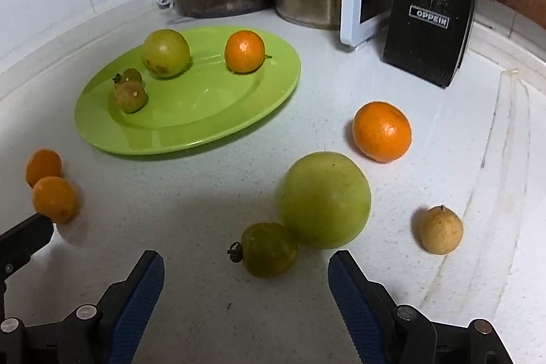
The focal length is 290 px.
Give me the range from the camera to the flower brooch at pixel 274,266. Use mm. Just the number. no flower brooch visible
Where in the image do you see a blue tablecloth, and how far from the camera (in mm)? can't see any blue tablecloth
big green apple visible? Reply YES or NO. YES
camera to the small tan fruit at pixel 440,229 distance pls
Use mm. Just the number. 124
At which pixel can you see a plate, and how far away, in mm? 195,125, 207 millimetres
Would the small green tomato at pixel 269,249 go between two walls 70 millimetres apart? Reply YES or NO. YES
